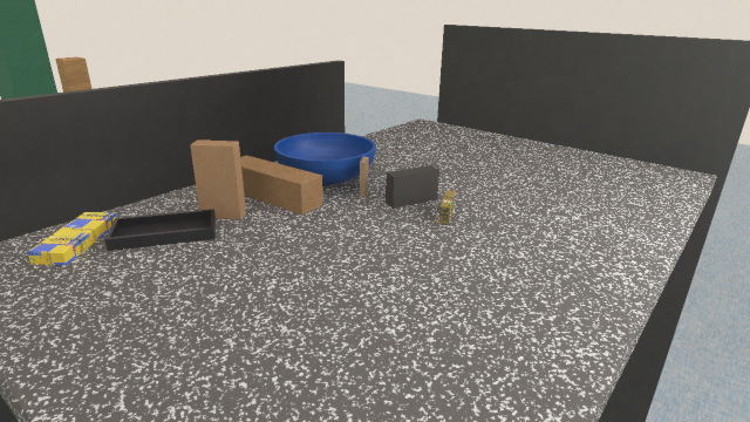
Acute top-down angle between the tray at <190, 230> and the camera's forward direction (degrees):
73 deg
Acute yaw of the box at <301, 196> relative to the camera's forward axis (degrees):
56 deg
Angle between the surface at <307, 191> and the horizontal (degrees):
90 deg
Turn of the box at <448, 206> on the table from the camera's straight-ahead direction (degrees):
15 deg
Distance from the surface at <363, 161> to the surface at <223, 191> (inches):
7.4 in
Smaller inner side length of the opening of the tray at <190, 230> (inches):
1.9 in
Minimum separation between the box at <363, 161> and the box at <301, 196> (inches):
2.2 in
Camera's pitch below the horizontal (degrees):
24 deg
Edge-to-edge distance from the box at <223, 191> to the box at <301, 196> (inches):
1.5 in
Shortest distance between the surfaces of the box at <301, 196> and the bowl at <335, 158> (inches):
0.3 in
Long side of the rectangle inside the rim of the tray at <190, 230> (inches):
4.1 in
